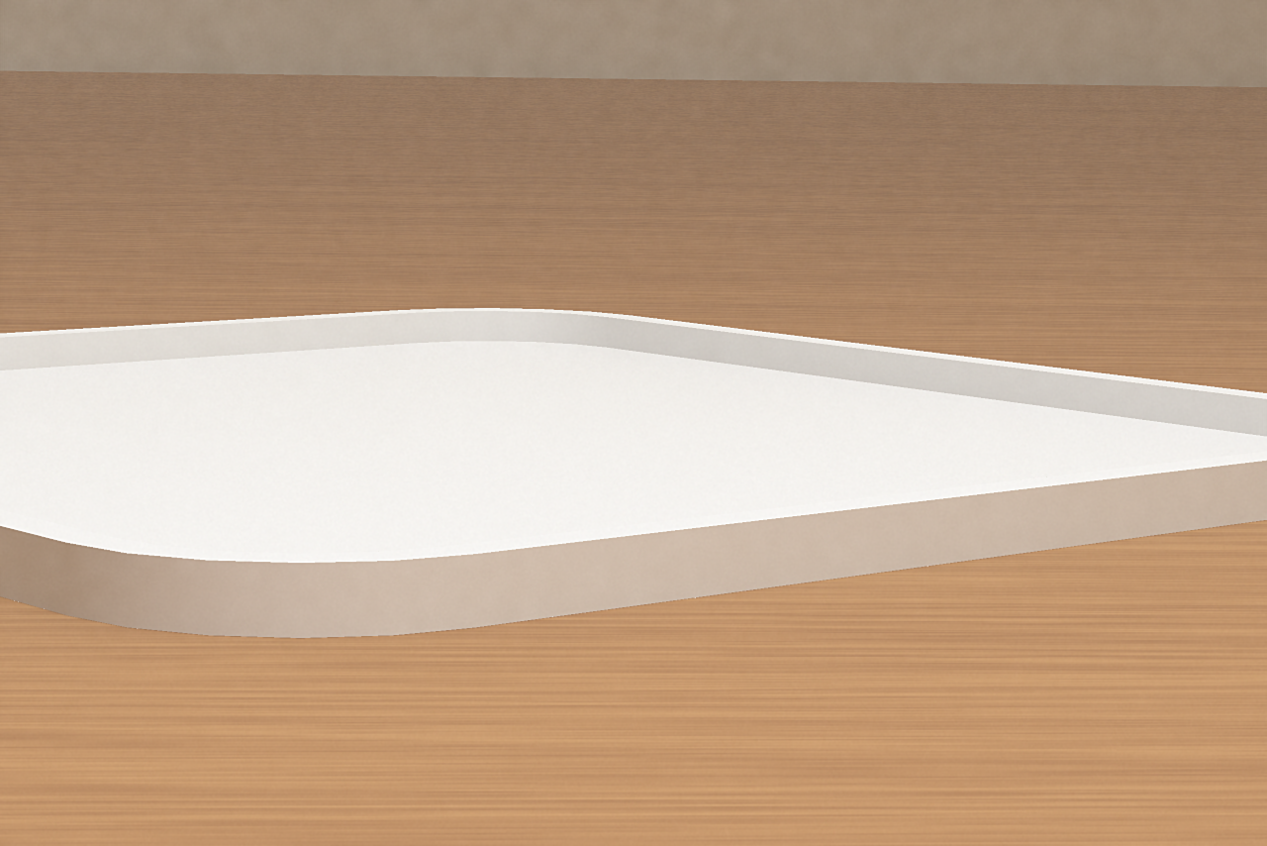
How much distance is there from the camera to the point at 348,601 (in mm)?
476

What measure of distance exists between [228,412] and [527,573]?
23.1cm

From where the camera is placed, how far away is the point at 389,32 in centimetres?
414.1

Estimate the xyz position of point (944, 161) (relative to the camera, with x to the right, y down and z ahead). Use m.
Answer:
(0.186, -0.156, 2.005)

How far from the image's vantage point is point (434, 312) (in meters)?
0.862

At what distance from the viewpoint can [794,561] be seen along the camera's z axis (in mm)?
525

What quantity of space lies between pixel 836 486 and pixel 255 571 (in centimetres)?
16.5

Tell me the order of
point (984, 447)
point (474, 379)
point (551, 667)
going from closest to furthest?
point (551, 667) < point (984, 447) < point (474, 379)

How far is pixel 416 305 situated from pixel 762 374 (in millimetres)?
226

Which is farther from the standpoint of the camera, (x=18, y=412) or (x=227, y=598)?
(x=18, y=412)

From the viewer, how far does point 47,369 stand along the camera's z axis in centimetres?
78.7

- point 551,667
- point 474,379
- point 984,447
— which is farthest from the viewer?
point 474,379

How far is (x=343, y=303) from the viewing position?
100.4 cm

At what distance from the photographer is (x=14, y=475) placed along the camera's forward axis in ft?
2.003

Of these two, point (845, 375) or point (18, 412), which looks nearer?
point (18, 412)

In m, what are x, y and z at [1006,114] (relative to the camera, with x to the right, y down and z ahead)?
(0.328, -0.272, 2.953)

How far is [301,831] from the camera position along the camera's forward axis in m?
0.364

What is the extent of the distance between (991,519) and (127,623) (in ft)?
0.494

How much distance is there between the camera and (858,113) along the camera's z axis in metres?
2.920

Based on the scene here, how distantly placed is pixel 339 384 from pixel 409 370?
34mm

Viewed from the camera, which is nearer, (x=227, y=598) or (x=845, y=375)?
(x=227, y=598)

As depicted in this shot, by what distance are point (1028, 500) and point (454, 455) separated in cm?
13.4

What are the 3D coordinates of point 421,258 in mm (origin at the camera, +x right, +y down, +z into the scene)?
(-75, -58, 1188)
